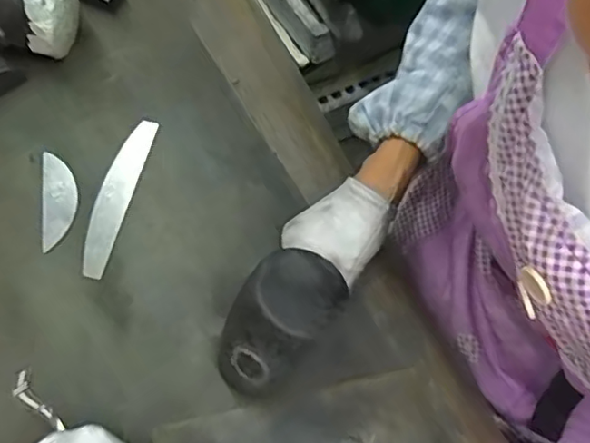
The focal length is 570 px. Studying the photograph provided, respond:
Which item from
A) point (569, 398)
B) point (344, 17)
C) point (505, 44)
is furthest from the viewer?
point (344, 17)

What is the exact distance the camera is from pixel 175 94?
56.1 cm

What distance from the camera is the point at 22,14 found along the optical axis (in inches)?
20.95

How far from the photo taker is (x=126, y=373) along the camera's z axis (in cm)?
45.0

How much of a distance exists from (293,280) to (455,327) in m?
0.180

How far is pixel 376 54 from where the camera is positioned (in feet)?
3.950

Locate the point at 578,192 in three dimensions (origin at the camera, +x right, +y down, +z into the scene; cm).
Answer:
(13.4, -1.4, 26.8)

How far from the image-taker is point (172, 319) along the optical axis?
46.6 cm

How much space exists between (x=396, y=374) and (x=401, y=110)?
207 mm

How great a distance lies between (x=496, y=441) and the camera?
1.508 ft

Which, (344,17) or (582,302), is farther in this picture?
(344,17)

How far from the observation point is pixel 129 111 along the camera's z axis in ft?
1.800

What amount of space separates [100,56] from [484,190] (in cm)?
41.8

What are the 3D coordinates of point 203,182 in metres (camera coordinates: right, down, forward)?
(-0.084, -0.035, 0.519)

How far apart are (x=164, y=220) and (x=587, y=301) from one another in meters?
0.355

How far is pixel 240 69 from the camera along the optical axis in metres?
0.574

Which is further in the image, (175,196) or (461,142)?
(175,196)

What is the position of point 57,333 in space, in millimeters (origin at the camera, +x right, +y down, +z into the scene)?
(-191, 90, 456)

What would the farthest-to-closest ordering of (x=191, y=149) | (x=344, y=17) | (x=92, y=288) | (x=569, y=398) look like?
(x=344, y=17) → (x=191, y=149) → (x=92, y=288) → (x=569, y=398)

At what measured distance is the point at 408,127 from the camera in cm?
42.8

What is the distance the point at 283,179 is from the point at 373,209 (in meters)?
0.126

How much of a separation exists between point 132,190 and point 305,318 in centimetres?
24.1

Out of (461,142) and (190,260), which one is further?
(190,260)
